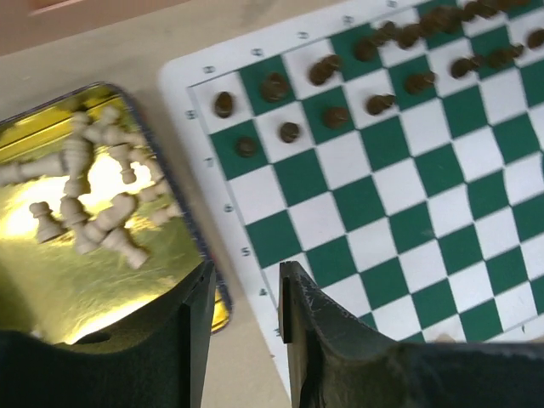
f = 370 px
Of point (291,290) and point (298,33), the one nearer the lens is point (291,290).
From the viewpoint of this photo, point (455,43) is 29.0 cm away.
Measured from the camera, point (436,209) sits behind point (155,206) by 4.1 cm.
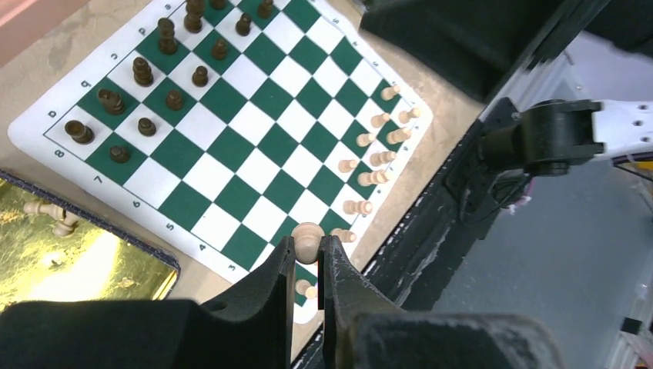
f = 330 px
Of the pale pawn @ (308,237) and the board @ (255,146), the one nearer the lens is the pale pawn.
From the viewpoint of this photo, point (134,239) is 26.9 cm away.
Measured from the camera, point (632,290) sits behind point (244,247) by 30.5 cm.
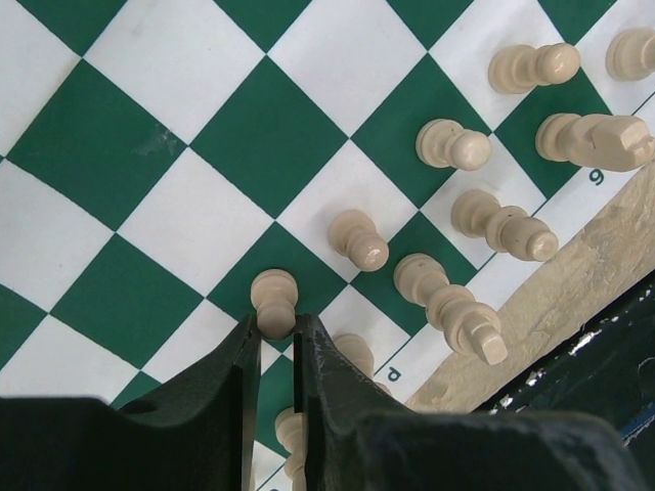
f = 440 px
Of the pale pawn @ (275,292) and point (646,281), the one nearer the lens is the pale pawn @ (275,292).
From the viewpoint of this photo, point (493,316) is 12.4 cm away.
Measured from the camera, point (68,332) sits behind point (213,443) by 8.1 cm.
